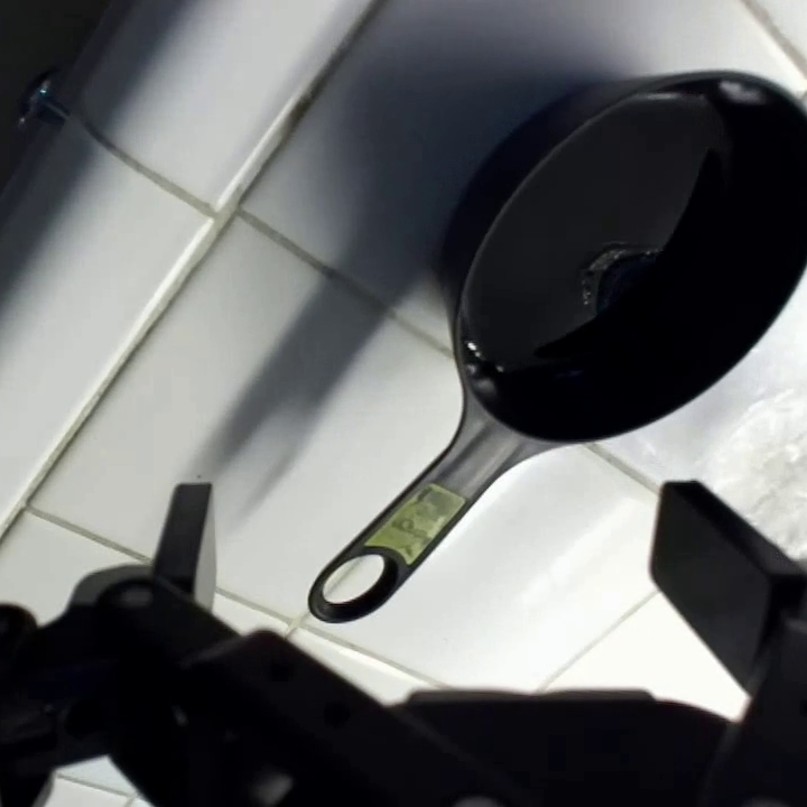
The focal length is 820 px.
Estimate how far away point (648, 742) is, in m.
0.089
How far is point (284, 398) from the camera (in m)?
0.241
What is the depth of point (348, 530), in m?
0.274
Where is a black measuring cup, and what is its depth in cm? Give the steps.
Pixel: (745, 268)
Edges: (460, 210), (610, 437)
Apparent size = √((610 - 460)² + (437 - 210)²) = 272 px
Physical size ≈ 6.8 cm
Distance from the camera = focal length × physical size / apparent size = 820 × 6.8 / 272 = 20.5 cm
